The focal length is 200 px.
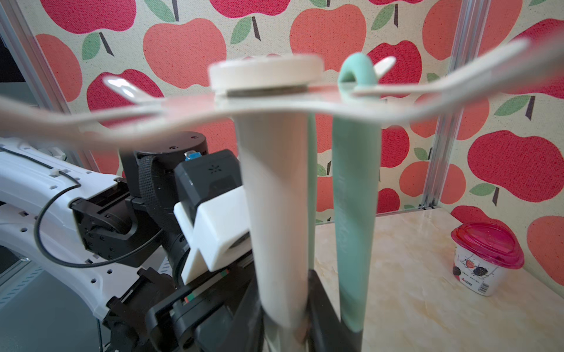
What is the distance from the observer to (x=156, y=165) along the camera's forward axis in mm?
140

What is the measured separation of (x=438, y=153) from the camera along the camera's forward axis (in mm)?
620

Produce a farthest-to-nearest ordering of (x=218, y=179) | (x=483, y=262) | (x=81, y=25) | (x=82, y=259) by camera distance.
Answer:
1. (x=81, y=25)
2. (x=483, y=262)
3. (x=82, y=259)
4. (x=218, y=179)

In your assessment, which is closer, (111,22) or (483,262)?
(483,262)

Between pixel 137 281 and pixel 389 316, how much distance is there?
442 mm

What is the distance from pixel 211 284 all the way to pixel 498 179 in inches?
26.82

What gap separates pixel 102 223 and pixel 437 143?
789 millimetres

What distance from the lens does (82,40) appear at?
1.458 ft

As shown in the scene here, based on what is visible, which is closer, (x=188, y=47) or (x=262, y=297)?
(x=262, y=297)

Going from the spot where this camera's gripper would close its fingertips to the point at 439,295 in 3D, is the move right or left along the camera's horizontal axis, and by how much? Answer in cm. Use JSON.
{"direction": "right", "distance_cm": 31.4}

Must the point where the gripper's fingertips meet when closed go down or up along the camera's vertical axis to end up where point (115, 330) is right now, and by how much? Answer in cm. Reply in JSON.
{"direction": "down", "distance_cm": 16.2}

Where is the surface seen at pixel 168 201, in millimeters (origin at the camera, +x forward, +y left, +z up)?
(148, 86, -23)

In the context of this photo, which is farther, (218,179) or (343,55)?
(343,55)

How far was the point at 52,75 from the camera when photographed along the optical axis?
1.525 feet

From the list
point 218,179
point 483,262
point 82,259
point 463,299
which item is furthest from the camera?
point 463,299

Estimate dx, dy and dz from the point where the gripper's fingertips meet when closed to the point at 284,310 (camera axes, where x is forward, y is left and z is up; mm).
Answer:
(-29, 0, 6)

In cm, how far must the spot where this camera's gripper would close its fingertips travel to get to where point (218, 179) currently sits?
5.7

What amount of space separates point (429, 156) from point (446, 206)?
162 millimetres

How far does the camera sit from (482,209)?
53.3 centimetres

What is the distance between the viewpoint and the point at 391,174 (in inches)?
25.60

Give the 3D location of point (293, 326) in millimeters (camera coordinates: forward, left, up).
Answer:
(68, -3, -51)

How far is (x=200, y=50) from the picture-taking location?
46.4 cm

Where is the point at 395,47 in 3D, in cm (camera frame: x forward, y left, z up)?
(50.5, -28.8, 29.0)

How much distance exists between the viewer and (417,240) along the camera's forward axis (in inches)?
20.64

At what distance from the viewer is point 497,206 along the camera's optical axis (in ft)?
1.622

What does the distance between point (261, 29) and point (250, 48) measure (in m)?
0.047

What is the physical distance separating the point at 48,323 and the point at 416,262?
82.6cm
